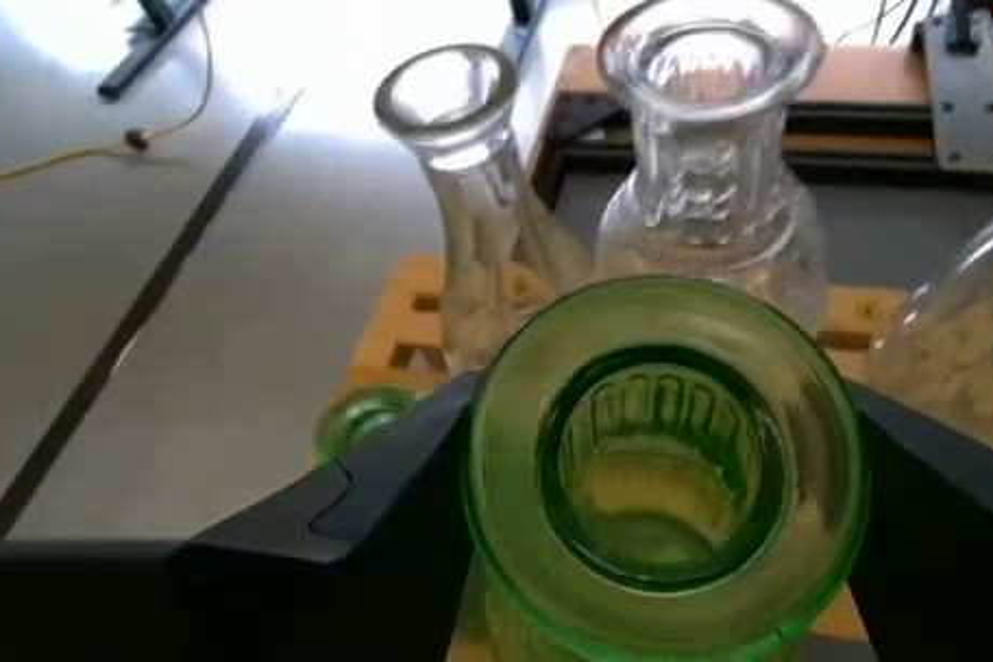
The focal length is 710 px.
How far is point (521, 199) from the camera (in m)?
0.20
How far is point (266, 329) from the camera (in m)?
1.64
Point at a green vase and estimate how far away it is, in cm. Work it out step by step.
Location: (667, 484)
Edge pixels: (467, 468), (863, 468)
Span in the image = 863 − 467 = 396 px
Real span ≈ 4.7 cm
Distance = focal length × real span / span in the image = 710 × 4.7 / 396 = 8.4 cm
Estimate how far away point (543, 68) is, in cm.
207.4
